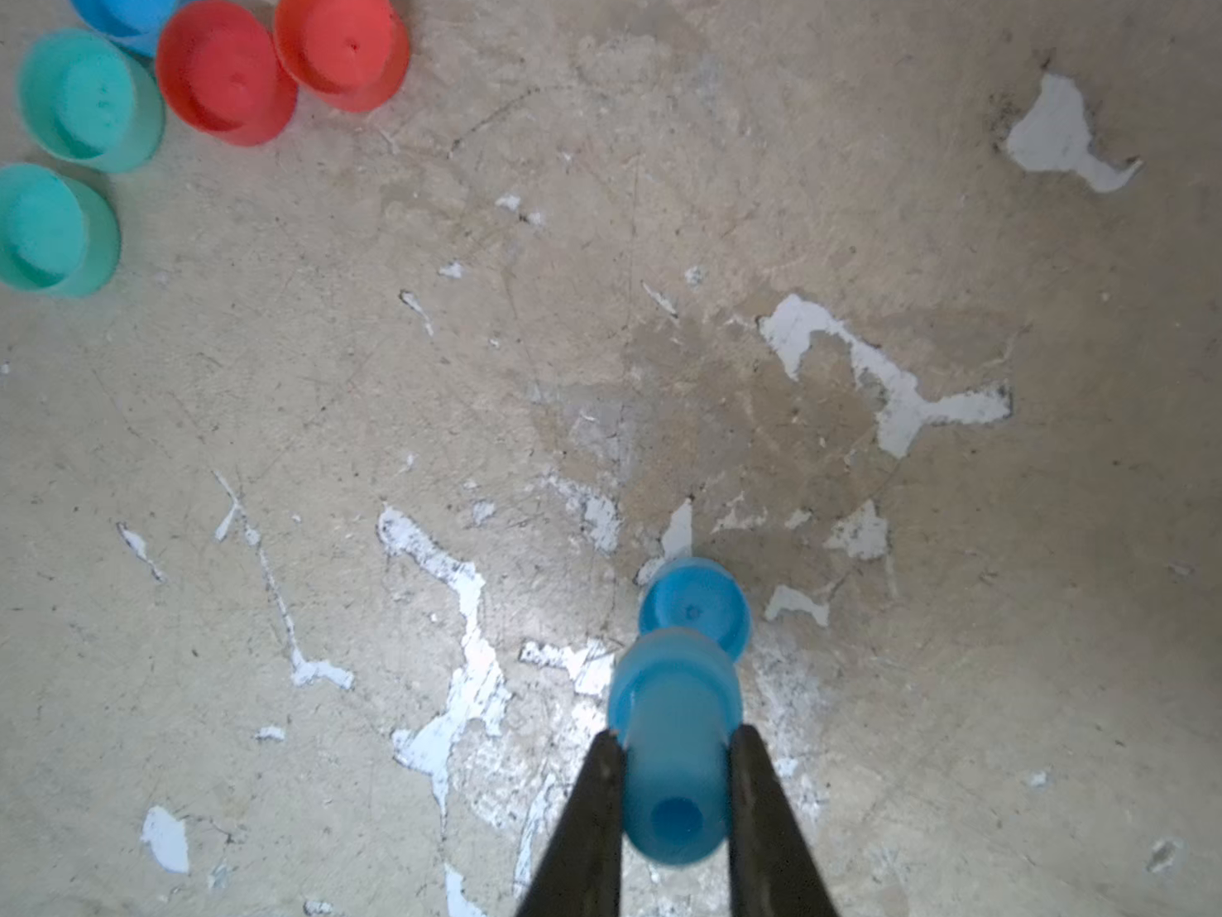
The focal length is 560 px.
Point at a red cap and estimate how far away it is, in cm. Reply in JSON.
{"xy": [227, 87], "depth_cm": 12.7}
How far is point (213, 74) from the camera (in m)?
0.13
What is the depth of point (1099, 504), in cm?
13.6
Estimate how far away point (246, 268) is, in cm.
13.2
